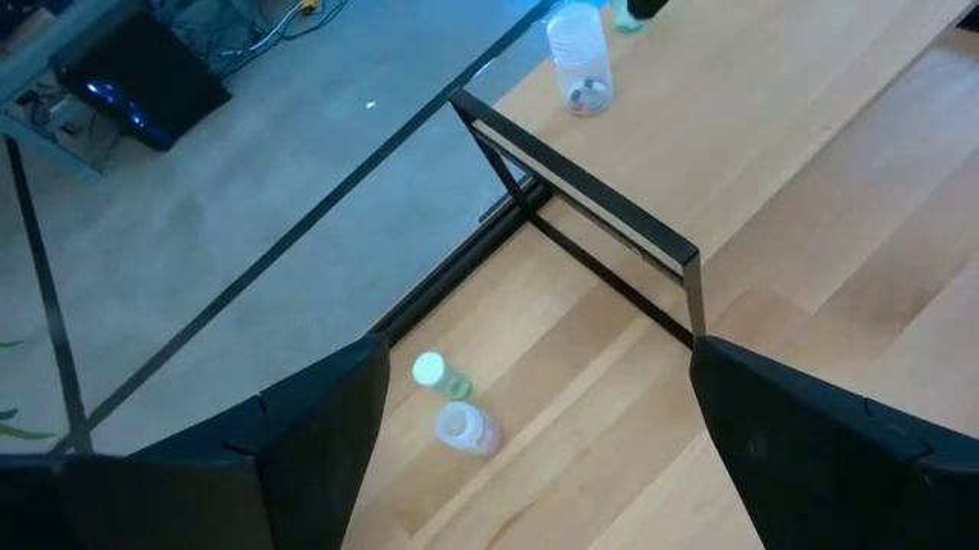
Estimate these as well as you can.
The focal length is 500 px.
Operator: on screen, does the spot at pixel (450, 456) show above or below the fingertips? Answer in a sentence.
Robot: The spot at pixel (450, 456) appears below the fingertips in the photo.
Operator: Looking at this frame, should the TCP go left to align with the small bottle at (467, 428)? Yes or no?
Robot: yes
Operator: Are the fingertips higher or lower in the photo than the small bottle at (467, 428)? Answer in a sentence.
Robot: The fingertips are higher in the photo.
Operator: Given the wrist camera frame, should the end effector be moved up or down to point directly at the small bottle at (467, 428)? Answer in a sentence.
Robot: Go down to aim at the small bottle at (467, 428).
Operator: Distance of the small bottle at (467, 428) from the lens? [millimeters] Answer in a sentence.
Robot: I'd estimate 353 millimeters.
